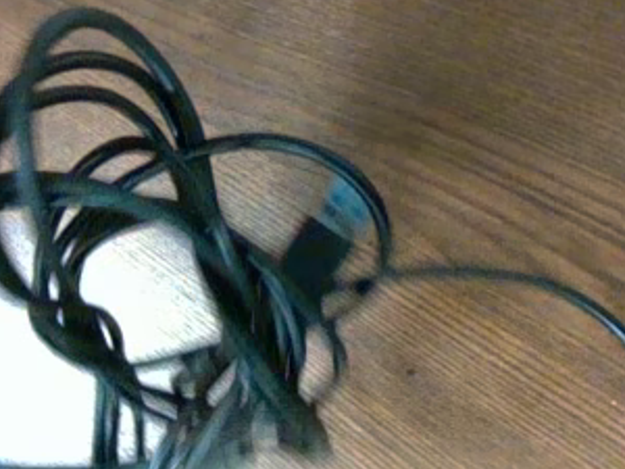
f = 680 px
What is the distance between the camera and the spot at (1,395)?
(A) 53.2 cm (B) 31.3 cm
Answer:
B
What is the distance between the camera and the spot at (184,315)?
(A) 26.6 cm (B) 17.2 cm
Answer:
A
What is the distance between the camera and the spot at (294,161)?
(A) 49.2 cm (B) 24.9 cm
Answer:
B
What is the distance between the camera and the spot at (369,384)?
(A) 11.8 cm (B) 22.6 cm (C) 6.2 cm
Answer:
B
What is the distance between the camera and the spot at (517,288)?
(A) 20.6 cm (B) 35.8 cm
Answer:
A
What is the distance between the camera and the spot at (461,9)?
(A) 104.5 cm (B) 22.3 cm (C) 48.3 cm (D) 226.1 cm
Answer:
B
